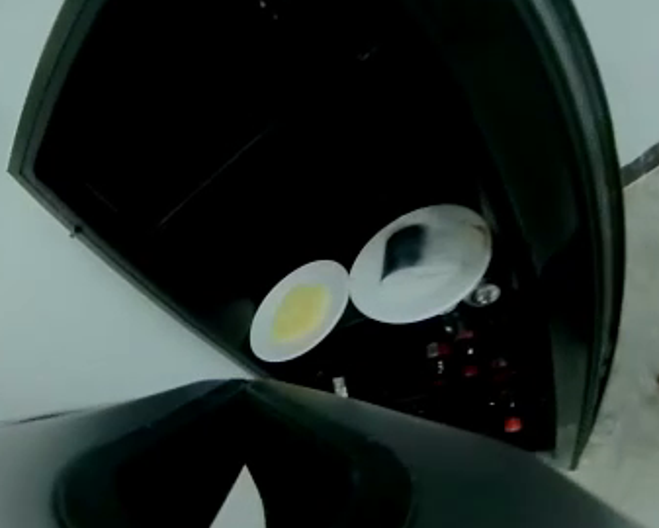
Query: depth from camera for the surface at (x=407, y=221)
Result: Approximately 34.1 cm.
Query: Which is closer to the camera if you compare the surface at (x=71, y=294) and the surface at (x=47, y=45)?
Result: The surface at (x=47, y=45).
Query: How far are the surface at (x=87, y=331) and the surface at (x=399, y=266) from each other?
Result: Approximately 40.1 cm.
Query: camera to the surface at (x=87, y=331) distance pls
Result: Approximately 30.9 cm.
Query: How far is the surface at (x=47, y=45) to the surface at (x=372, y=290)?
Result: Approximately 36.7 cm.
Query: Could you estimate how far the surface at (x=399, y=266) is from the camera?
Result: Approximately 29.9 cm.
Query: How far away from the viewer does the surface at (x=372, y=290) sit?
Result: Approximately 31.6 cm.
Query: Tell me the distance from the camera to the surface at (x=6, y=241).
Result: Approximately 24.0 cm.
